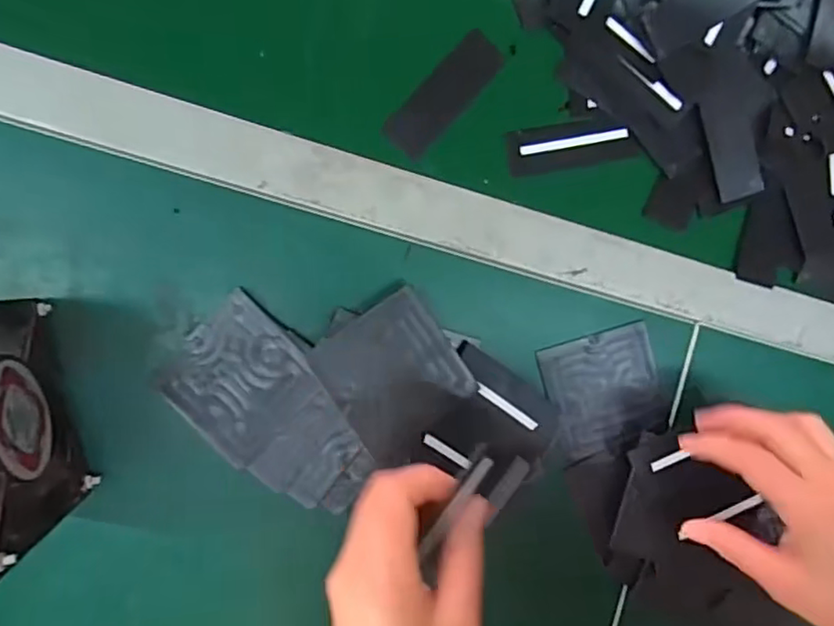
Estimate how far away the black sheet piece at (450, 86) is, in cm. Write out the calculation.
Edge pixels: (492, 42), (397, 146)
Physical span ≈ 9.2 cm
Span in pixels = √((492 - 397)² + (146 - 42)²) = 141 px
Focal length ≈ 620 px
Distance = focal length × physical span / span in pixels = 620 × 9.2 / 141 = 40.5 cm
